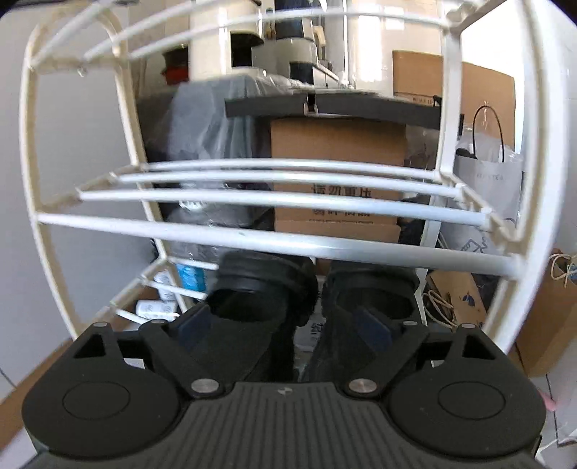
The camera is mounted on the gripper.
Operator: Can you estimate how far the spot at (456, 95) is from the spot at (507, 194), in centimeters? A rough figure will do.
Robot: 35 centimeters
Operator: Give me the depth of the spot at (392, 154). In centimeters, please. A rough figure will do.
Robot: 47 centimeters
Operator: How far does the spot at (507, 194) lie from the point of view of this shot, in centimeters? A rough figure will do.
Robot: 39 centimeters
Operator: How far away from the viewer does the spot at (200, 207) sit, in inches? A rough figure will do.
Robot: 21 inches
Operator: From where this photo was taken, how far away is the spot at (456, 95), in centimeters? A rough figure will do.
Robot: 19 centimeters
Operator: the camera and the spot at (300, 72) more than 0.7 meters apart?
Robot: yes
